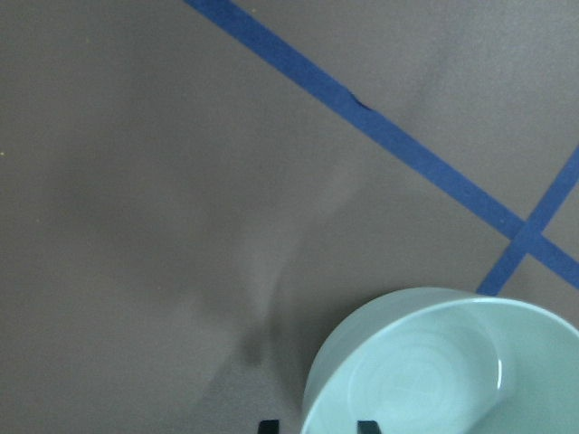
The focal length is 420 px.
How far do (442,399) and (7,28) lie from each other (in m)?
0.225

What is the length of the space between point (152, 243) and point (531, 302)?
0.541 ft

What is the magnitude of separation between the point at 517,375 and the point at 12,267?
0.687 ft

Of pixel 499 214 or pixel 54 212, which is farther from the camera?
pixel 499 214

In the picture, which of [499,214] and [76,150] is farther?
[499,214]

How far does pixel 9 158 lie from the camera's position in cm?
15.3

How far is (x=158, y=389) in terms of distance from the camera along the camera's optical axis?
0.174 metres

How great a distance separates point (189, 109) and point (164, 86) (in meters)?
0.012

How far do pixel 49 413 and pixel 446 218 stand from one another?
182 millimetres

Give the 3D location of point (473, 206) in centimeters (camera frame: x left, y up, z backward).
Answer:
(-7.7, 0.5, -17.6)

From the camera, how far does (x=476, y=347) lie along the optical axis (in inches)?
7.10

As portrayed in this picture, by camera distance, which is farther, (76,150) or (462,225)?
(462,225)

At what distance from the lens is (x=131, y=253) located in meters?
0.163

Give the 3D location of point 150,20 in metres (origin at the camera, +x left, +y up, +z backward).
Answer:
(0.050, 0.071, -0.150)

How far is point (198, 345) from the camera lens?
0.566 ft

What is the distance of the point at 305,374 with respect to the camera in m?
0.180

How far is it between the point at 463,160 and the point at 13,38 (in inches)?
6.88

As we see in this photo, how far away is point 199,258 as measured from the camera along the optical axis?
6.56 inches

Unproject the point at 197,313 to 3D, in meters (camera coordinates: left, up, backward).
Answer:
(0.037, -0.038, -0.170)

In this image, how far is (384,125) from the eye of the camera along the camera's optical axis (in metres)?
0.166

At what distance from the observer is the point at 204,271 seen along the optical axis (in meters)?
0.168
